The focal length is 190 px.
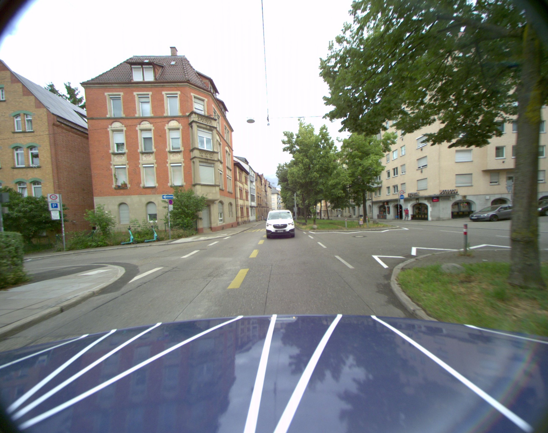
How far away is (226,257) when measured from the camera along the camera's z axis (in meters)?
7.83

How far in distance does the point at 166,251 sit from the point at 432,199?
93.4 feet

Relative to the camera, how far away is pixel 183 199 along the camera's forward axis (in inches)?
594

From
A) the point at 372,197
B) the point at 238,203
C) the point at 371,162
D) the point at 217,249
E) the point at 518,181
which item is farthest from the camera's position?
the point at 372,197

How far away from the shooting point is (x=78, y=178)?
19321 mm

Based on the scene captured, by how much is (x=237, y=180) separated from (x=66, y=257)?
22.3 meters

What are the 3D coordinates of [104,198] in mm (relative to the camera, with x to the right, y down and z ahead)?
(-15606, -1831, 17616)

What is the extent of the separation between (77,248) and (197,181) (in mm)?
9976

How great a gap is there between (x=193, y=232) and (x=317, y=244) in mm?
12268

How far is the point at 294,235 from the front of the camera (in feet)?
34.4

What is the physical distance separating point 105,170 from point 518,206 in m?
24.4

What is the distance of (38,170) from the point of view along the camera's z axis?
56.9 feet

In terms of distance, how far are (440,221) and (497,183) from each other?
11698mm

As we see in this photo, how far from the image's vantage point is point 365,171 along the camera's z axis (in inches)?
638

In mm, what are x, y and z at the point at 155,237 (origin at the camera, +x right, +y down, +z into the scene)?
(-8765, 1369, 14149)

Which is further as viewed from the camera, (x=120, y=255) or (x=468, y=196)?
(x=468, y=196)

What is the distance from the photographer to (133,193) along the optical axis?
17637mm

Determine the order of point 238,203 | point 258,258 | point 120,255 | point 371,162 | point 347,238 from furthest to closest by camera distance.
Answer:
point 238,203, point 371,162, point 120,255, point 347,238, point 258,258

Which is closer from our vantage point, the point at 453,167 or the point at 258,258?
the point at 258,258

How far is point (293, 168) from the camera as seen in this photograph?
53.3 feet

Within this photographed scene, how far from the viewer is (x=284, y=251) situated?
8303mm

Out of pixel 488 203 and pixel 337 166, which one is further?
pixel 488 203

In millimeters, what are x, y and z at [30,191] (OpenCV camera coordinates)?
(-22120, -2494, 17402)
